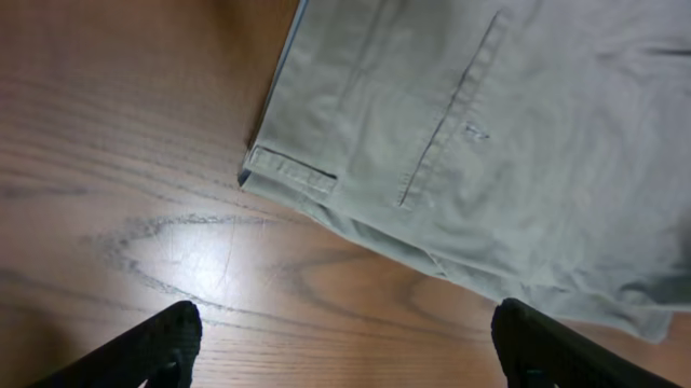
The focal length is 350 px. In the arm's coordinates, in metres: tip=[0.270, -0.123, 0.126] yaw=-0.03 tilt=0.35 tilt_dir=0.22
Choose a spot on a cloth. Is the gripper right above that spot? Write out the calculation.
Cloth: pixel (473, 138)
Spot straight below the gripper: (277, 181)
Error right in the image: about 0.131 m
Error up in the image: about 0.017 m
Image right, in the arm's axes = (cos(yaw), sin(yaw)) = (cos(-0.03), sin(-0.03)) = (1.000, -0.030)
Image up, in the arm's axes = (-sin(yaw), cos(yaw)) = (0.030, 1.000)
Move = error right * image right + error up * image up = 0.131 * (1.000, -0.030) + 0.017 * (0.030, 1.000) = (0.132, 0.013) m
Goal = tip + move = (0.270, -0.123) + (0.132, 0.013) = (0.402, -0.110) m
Length of the move = sqrt(0.132^2 + 0.013^2) = 0.133 m
Lined up (within 0.02 m)? 0.133 >= 0.02, so no
